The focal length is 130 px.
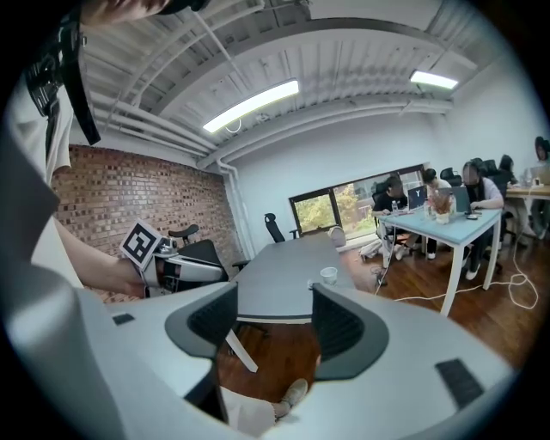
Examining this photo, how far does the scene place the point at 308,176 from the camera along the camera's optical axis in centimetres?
254.2

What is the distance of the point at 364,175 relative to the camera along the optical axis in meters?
2.325

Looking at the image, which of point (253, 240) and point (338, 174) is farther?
point (253, 240)

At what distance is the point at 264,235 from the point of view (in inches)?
114.22

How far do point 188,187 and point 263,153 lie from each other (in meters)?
1.666

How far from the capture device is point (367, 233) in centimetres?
260.0

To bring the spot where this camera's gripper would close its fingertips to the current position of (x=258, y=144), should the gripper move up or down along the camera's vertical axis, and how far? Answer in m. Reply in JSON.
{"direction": "up", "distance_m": 1.392}

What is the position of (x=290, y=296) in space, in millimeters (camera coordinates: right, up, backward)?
(75, -382, -583)

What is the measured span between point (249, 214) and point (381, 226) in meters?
2.480

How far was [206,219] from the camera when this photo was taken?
7.158ft

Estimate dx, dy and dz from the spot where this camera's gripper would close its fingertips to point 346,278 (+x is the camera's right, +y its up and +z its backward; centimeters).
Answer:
(36.4, -24.9, -46.4)

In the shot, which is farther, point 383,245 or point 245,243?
point 245,243

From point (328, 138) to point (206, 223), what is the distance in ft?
9.598

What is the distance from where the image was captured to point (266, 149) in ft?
8.589

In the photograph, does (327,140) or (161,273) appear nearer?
(161,273)

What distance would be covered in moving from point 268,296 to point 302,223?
7.636 feet

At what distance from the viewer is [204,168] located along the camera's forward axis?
223.6 centimetres

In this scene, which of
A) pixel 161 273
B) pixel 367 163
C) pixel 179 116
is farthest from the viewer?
pixel 367 163

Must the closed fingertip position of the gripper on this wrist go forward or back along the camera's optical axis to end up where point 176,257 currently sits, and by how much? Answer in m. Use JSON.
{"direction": "forward", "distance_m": 0.114}

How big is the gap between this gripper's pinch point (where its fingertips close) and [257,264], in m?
1.122

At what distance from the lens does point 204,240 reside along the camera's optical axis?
4.545 feet

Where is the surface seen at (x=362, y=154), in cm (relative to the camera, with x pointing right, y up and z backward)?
(181.0, 135.0, -225.5)

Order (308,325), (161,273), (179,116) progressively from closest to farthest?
(161,273) < (308,325) < (179,116)

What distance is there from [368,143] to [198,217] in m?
3.642

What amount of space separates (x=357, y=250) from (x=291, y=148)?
2.482 metres

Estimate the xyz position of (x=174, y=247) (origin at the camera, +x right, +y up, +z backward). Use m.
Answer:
(-0.215, -0.062, -0.230)

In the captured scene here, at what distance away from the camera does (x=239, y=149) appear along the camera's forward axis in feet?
7.304
